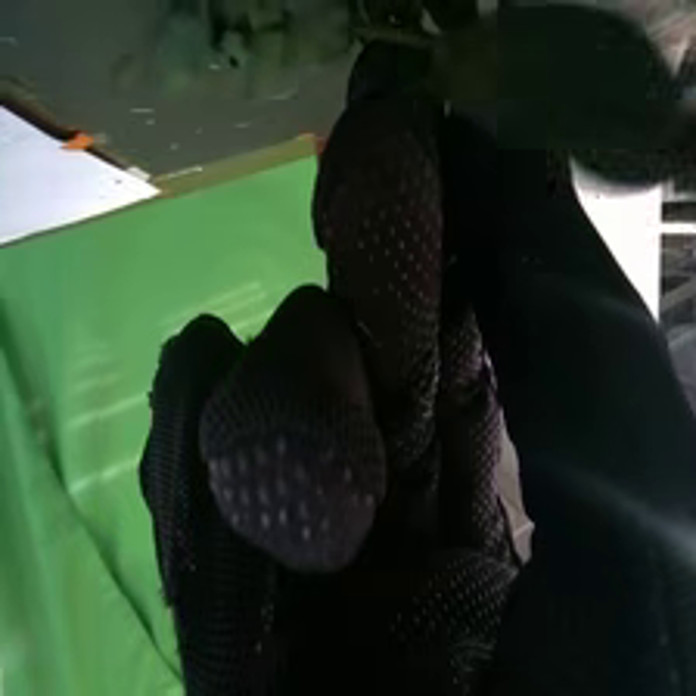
Estimate the camera's range to pixel (29, 554). roughly 43.6 inches
Does pixel (41, 349) sit beyond the 72 inches mark from the camera? no
Estimate the true distance between pixel (29, 554) and pixel (231, 222). roughly 34.3 inches
Would pixel (231, 222) be more than 20 inches from the camera in this shot? yes
